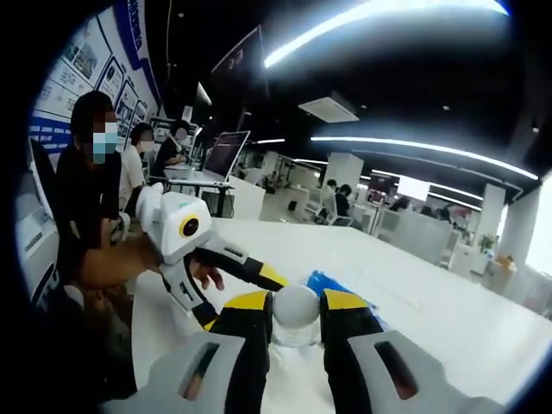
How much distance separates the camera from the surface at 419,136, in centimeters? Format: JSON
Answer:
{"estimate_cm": 309.4}
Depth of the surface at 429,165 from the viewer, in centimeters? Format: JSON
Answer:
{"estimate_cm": 404.3}
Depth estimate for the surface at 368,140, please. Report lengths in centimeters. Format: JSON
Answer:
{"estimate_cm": 409.4}
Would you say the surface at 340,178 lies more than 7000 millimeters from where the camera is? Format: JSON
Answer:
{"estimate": false}
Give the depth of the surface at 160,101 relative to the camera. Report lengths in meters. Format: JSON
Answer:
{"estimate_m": 3.285}
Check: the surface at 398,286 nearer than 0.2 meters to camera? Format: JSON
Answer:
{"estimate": false}
